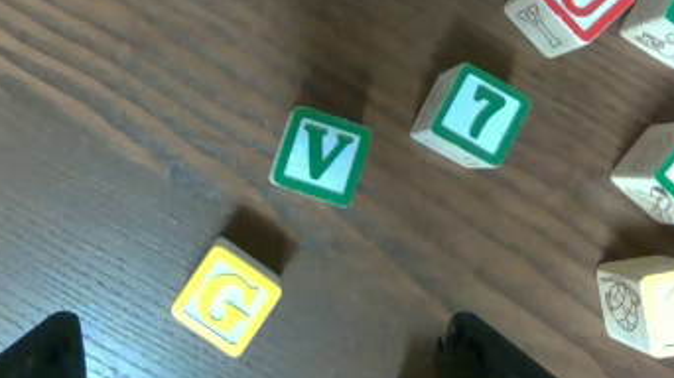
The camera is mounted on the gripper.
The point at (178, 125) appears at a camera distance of 255 mm.
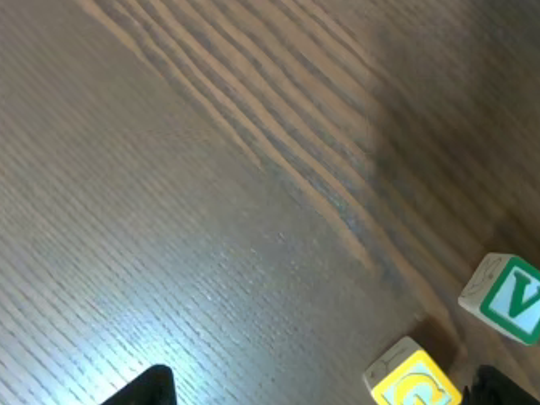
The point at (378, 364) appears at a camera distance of 243 mm.
